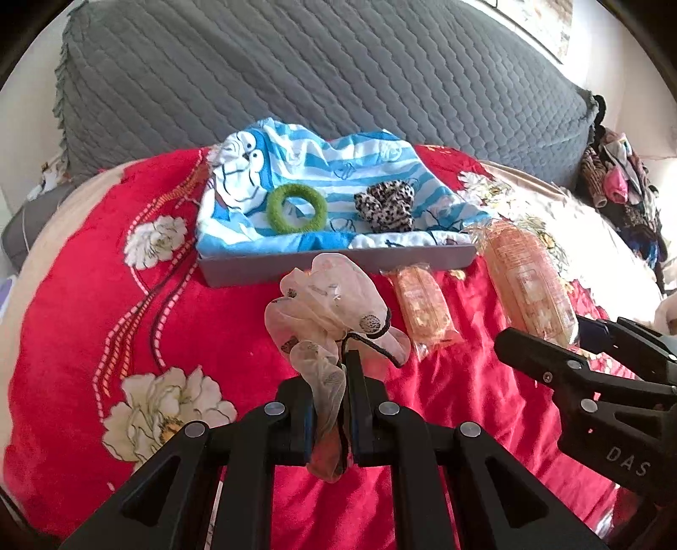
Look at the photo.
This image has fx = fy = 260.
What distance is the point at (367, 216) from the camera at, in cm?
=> around 28.3 cm
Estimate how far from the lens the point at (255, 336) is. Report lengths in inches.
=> around 8.4 in
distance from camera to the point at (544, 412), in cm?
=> around 16.5 cm
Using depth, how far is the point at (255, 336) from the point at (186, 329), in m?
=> around 0.068 m
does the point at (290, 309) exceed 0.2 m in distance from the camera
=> nope
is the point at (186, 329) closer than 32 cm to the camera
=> yep
